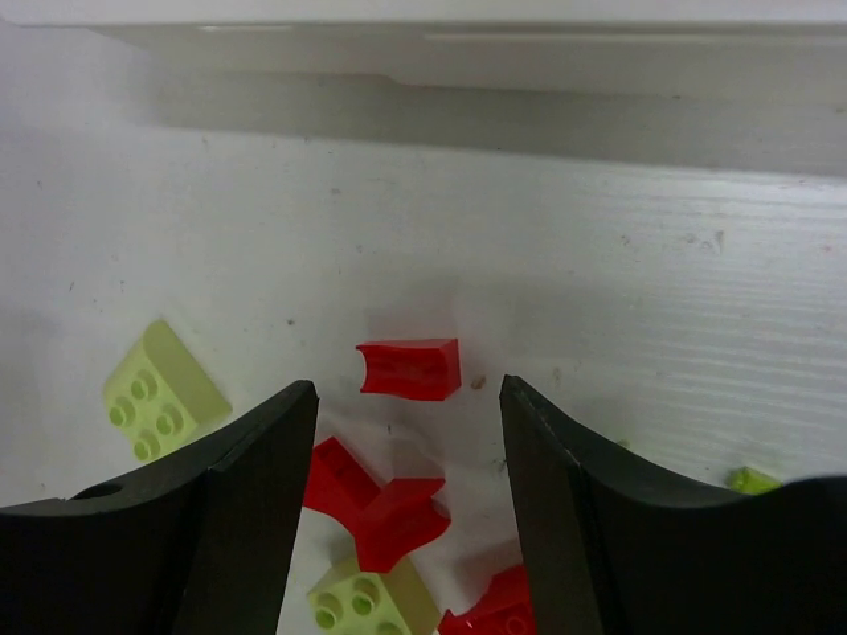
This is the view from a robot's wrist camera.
- If the light green lego near [160, 396] were packed so it is in the same image column as the red lego near [410, 369], would that mean pushing it left?
- No
- Copying the photo's arrangement of the light green lego near [160, 396] and the red lego near [410, 369] onto a shelf, which side would the light green lego near [160, 396] occupy, left or right?
- Left
